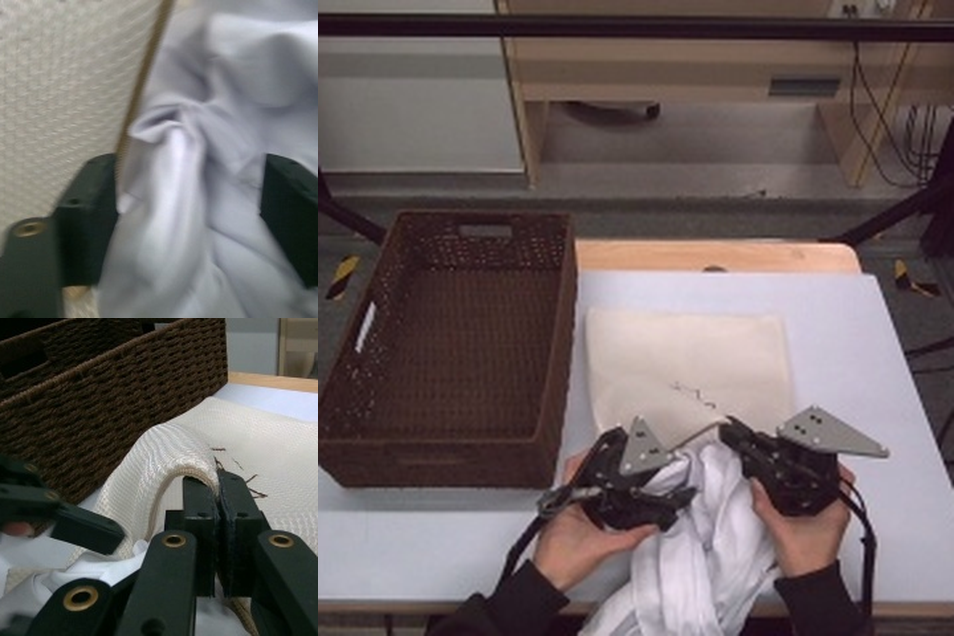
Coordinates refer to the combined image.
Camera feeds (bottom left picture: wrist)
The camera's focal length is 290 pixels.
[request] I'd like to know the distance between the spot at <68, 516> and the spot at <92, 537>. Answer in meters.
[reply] About 0.019 meters apart.
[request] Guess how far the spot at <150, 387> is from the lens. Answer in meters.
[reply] 0.332 meters, roughly.
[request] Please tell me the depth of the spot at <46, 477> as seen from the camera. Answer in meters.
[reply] Close to 0.272 meters.
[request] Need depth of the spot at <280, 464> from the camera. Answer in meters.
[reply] Somewhere near 0.283 meters.
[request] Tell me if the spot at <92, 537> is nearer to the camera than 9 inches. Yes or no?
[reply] Yes.
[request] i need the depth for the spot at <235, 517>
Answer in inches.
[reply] Depth: 3.0 inches.
